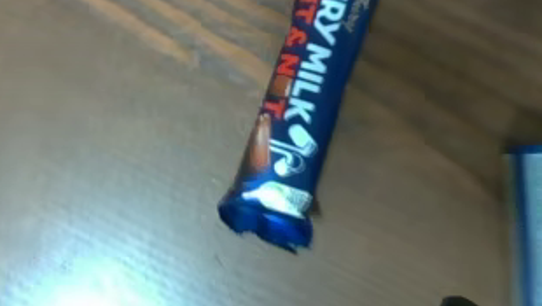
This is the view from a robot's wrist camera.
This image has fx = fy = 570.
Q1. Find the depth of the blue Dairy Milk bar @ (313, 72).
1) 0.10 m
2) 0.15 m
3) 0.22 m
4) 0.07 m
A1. 3)

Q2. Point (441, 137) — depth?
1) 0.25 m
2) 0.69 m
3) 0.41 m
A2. 1)

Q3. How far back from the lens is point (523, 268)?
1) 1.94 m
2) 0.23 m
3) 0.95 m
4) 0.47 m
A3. 2)

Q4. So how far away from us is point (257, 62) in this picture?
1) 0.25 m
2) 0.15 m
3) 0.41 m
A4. 1)

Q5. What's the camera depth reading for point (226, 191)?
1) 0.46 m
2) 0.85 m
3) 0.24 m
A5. 3)

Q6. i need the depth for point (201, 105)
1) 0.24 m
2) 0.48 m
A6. 1)

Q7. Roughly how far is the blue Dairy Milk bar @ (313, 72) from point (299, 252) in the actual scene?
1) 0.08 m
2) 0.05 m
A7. 1)

